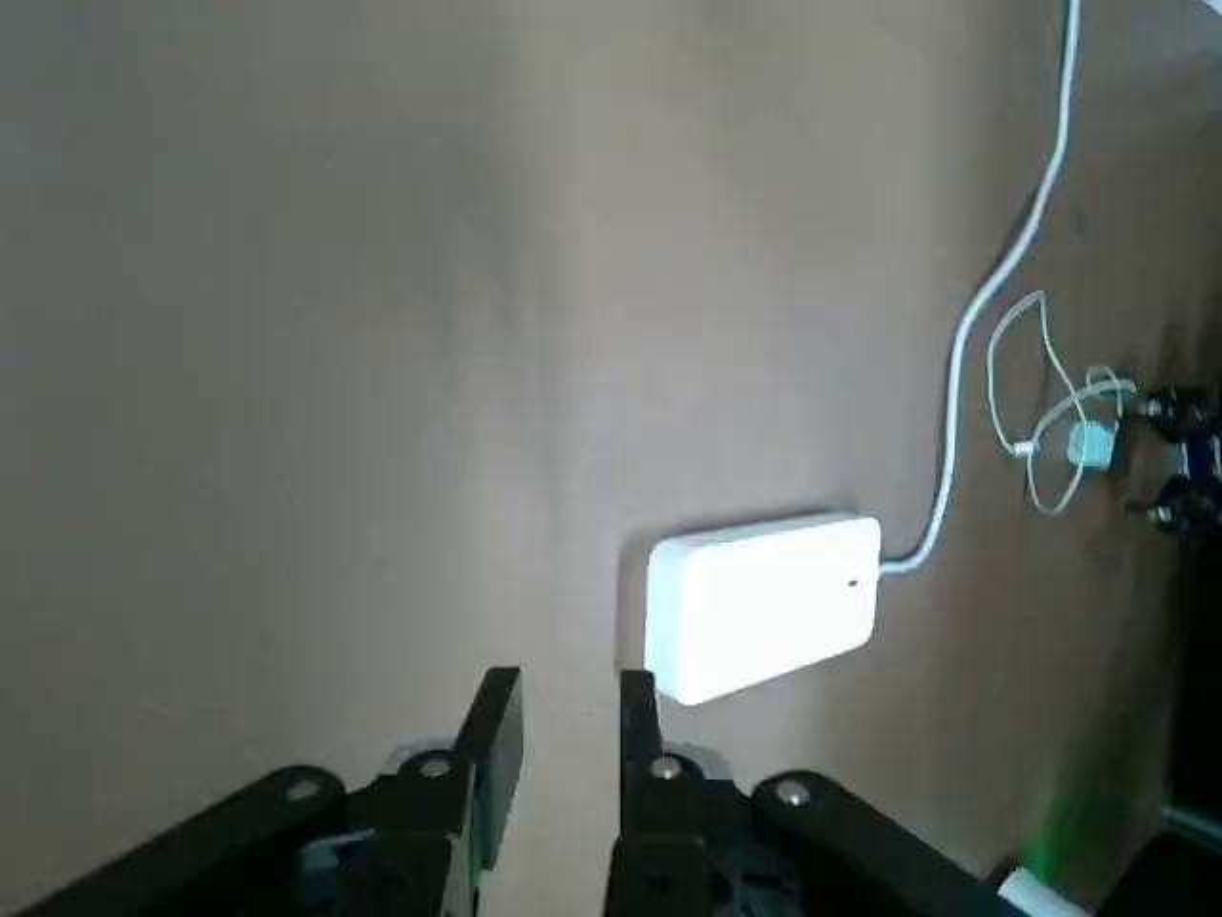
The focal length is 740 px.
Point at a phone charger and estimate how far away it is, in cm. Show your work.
Location: (749, 602)
Opposite edges: (751, 524), (773, 677)
Size in pixels = sqrt((773 - 751)^2 + (677 - 524)^2) = 155 px
Physical size: about 9.2 cm
Depth = focal length * physical size / size in pixels = 740 * 9.2 / 155 = 43.9 cm
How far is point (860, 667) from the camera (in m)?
0.551
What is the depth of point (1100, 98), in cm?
70.2
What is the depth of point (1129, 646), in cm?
98.0
